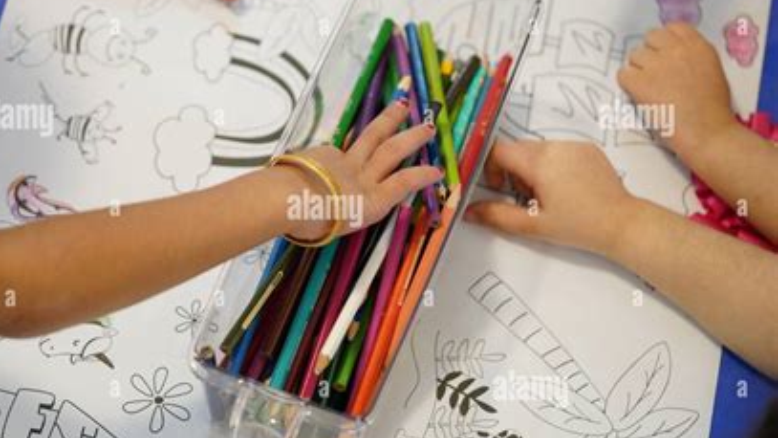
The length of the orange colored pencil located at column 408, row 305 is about 6.2 inches.
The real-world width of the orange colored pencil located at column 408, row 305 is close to 0.3 inches.
